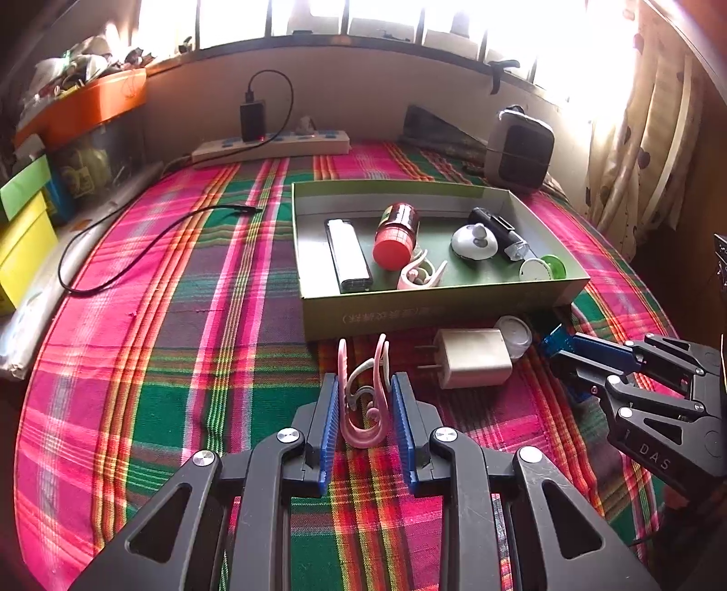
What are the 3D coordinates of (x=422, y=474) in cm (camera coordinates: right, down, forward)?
(1.6, 4.5, 6.6)

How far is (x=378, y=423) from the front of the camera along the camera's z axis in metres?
0.118

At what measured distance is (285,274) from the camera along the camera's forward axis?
0.197 m

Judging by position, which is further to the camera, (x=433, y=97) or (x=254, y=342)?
(x=433, y=97)

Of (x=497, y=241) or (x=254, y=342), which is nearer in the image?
(x=254, y=342)

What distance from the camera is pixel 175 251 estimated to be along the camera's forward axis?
20.7 cm

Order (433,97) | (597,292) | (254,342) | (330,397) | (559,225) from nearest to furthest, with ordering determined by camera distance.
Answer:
(330,397) < (254,342) < (597,292) < (559,225) < (433,97)

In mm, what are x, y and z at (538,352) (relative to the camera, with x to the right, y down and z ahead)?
(126, 31, 172)

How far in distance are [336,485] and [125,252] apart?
0.279m

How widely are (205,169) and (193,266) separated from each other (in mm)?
254

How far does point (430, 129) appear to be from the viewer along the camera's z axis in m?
0.448

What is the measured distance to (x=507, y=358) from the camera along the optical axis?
14.1 centimetres

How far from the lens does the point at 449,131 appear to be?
436 mm

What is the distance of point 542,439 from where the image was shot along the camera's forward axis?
128 mm

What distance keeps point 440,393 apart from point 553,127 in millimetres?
712

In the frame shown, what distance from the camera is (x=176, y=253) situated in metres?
0.205

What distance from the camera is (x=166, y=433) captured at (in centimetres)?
11.2

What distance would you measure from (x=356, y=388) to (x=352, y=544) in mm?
76

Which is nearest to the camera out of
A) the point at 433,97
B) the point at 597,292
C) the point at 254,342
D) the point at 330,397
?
the point at 330,397

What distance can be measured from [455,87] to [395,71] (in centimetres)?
12.4

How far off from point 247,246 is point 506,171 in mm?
383

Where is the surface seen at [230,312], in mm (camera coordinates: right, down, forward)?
(-88, 2, 170)

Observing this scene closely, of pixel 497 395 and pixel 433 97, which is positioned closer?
pixel 497 395
